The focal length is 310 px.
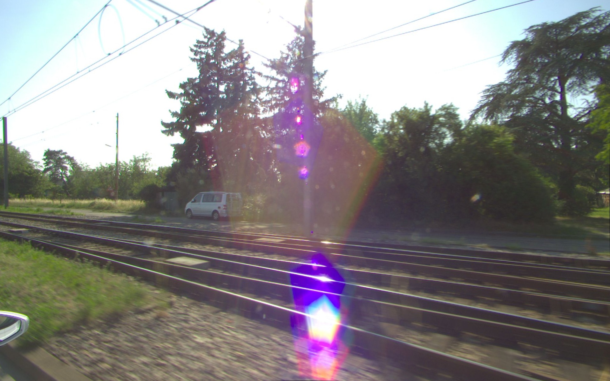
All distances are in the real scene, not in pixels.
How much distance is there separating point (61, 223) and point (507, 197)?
2399 centimetres

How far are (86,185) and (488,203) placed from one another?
291 feet

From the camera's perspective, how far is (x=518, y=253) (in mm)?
8549

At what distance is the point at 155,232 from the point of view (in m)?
12.8

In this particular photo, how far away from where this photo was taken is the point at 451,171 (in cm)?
1475

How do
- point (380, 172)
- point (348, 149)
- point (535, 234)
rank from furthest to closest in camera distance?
point (348, 149)
point (380, 172)
point (535, 234)

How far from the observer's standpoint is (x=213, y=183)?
995 inches

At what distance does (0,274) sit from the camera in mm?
5135

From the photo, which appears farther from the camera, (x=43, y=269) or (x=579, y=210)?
(x=579, y=210)

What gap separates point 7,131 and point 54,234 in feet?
119

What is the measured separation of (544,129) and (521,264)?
68.4ft

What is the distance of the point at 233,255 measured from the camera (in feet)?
28.2

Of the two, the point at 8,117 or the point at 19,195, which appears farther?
the point at 19,195

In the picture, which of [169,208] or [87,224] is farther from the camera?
[169,208]

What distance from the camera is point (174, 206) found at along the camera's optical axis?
3149 cm

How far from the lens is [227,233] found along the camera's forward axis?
40.8ft

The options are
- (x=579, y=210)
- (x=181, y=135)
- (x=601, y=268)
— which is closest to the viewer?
(x=601, y=268)

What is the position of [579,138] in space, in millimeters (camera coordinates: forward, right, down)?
(21302, 18716, -3786)

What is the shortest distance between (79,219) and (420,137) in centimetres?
2224

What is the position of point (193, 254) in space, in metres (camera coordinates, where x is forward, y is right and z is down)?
(8.58, -3.08, 1.53)

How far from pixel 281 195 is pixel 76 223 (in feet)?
41.1

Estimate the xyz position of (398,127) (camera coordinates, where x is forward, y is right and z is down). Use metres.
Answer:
(18.57, 5.57, -3.93)

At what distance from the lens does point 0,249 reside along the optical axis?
24.2 feet
